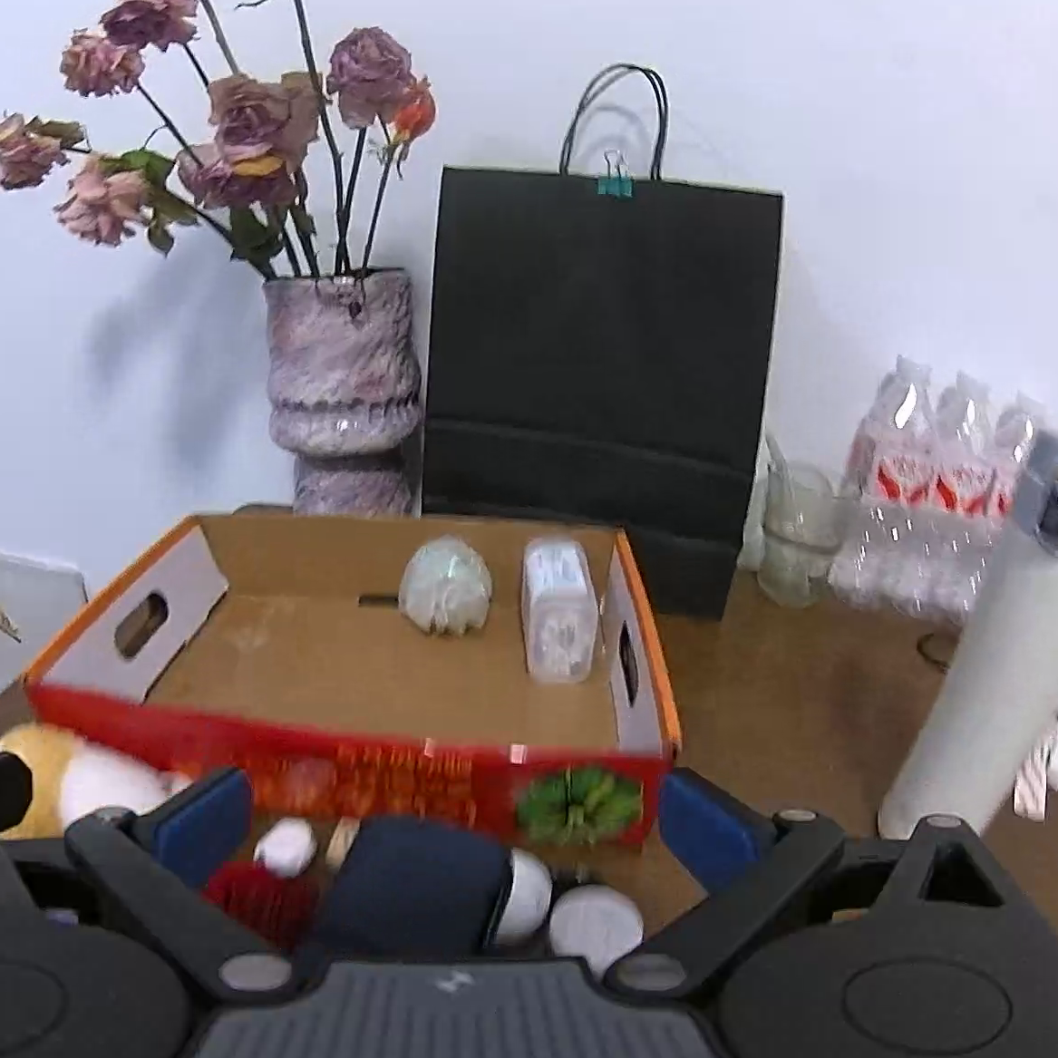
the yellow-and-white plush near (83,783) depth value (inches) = 10
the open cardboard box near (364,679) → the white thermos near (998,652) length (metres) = 0.35
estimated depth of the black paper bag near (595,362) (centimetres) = 44
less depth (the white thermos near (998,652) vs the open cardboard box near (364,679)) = white thermos
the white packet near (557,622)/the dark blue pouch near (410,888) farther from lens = white packet
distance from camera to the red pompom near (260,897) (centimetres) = 26
